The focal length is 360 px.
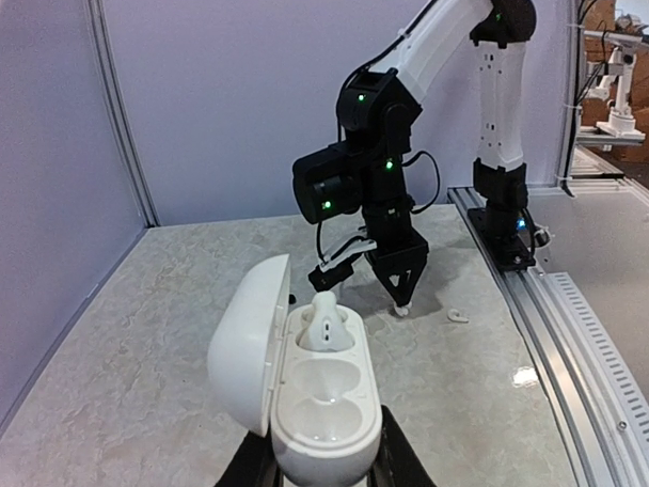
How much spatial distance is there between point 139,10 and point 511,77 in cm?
73.7

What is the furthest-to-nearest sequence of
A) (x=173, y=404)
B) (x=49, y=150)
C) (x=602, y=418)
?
(x=49, y=150)
(x=173, y=404)
(x=602, y=418)

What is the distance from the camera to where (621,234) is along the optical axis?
55.5cm

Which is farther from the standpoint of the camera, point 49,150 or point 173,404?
point 49,150

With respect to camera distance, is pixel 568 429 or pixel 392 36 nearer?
pixel 568 429

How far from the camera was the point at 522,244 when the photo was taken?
559 millimetres

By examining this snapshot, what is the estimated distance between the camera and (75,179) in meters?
0.598

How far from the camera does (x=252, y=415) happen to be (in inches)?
2.52

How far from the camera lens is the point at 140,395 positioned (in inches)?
15.73

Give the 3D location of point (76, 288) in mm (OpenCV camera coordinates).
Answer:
(-478, 90, 586)

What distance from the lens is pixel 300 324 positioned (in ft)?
0.329

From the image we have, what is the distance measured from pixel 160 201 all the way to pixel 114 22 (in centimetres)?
45.5

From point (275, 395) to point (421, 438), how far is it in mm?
319

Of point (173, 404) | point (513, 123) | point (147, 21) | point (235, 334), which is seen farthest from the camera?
point (147, 21)

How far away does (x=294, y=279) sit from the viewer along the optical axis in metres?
0.581

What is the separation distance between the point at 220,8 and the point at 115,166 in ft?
1.386

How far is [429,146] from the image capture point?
74.9 cm

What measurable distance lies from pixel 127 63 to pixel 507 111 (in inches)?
30.27

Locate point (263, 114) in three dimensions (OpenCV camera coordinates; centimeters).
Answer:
(-12.9, -27.0, 72.6)

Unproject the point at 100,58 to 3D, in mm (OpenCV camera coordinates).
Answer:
(-505, -415, 639)

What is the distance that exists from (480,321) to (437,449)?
0.642 feet

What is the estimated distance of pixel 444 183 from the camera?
79.4cm

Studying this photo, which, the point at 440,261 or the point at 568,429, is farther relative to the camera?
the point at 440,261
